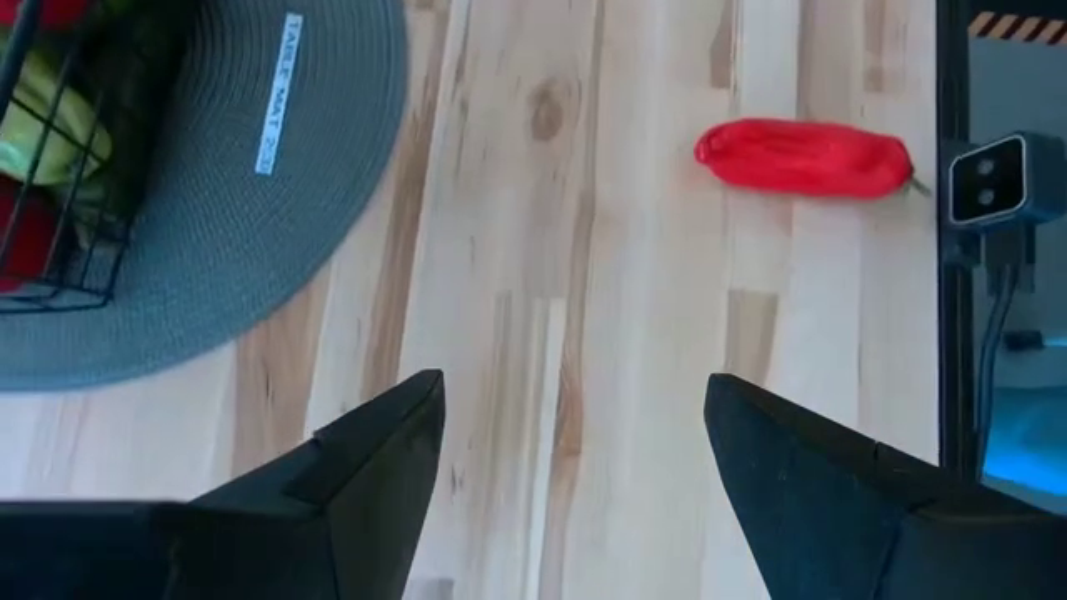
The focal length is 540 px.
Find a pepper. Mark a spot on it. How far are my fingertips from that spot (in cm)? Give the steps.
Where the fingertips would meet: at (587, 399), depth ≈ 11.0 cm
Pepper: at (806, 159), depth ≈ 29.7 cm
Ahead = object depth − fingertip depth = 29.7 − 11.0 = 18.7 cm
Right of the fingertips ≈ 13.9 cm
Down from the fingertips ≈ -10.0 cm
Straight-line distance = √(ahead² + right² + down²) = √(18.7² + 13.9² + (-10.0)²) = 25.4 cm
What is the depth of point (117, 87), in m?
0.259
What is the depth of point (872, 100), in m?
0.340
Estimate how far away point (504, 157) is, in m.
0.315
